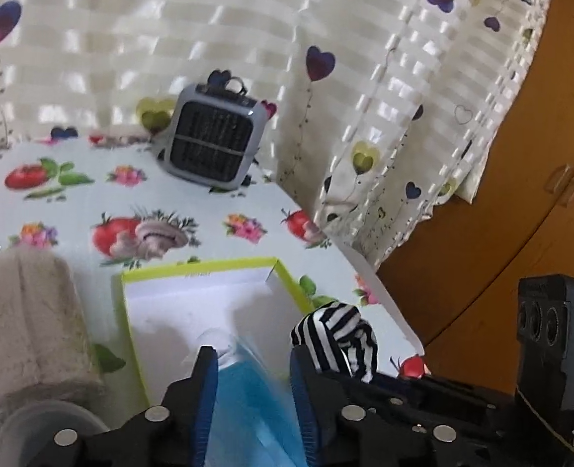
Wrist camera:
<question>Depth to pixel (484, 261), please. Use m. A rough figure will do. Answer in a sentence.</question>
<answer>The camera's distance to pixel (484, 261) comes out to 0.79 m.</answer>
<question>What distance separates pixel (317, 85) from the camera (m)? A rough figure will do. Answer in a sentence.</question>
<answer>Pixel (317, 85) appears at a camera distance of 0.50 m.</answer>
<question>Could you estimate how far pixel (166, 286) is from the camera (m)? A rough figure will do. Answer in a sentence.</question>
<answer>Pixel (166, 286) appears at a camera distance of 0.24 m.</answer>
